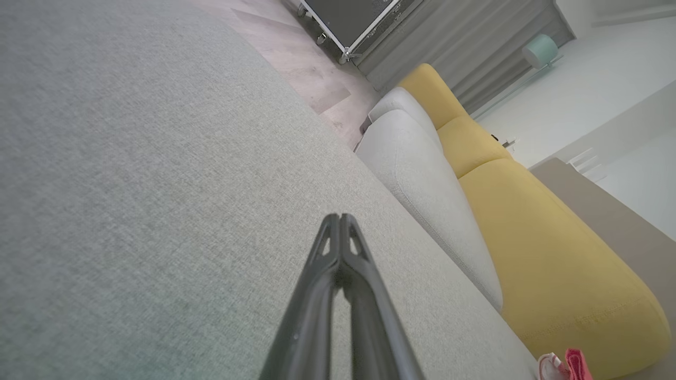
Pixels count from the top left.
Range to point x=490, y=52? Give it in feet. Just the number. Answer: 9.8
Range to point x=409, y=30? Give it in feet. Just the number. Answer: 9.9
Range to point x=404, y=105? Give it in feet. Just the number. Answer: 5.7
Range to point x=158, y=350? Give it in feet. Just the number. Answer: 0.3
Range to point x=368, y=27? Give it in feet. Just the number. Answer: 7.1
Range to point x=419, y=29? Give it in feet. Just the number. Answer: 9.8
